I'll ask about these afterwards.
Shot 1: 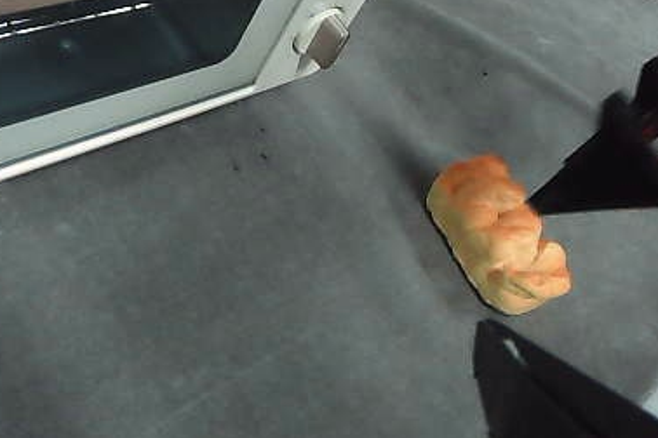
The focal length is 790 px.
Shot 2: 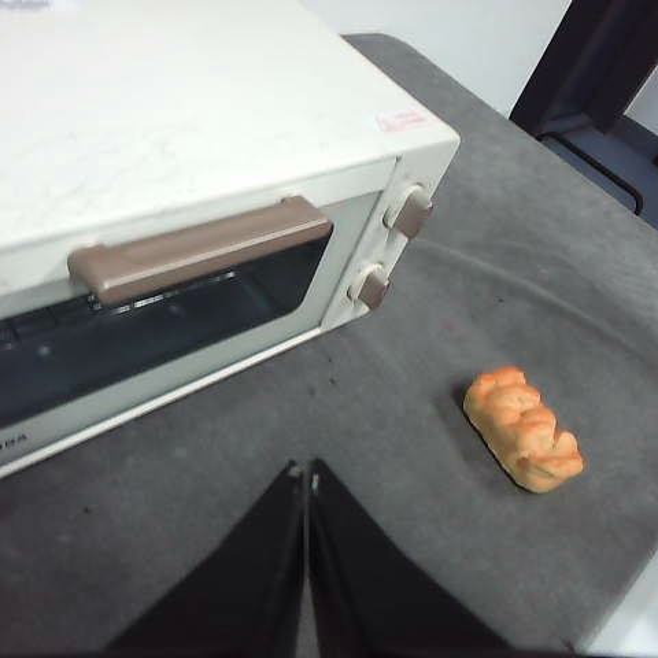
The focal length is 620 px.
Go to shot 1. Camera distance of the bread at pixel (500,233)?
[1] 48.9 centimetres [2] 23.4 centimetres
1
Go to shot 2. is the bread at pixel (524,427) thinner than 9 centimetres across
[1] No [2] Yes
2
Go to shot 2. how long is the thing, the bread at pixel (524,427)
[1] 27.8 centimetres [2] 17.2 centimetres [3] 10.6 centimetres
3
